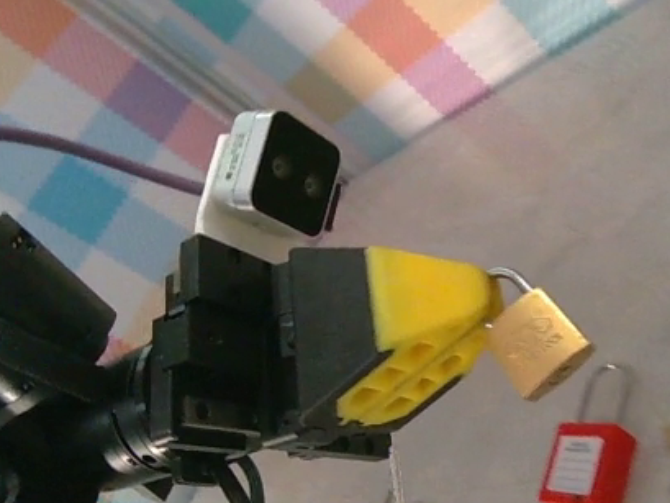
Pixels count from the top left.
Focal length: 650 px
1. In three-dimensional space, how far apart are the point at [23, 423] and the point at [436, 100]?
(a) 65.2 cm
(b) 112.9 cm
a
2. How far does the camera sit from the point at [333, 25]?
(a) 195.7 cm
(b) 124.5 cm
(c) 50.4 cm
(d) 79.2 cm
d
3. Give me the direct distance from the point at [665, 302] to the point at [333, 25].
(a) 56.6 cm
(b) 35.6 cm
a
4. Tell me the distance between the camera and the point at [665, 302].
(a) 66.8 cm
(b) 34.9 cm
b
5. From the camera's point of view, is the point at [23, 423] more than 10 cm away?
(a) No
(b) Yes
b
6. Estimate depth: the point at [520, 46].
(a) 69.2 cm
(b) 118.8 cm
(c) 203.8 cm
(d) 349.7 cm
a
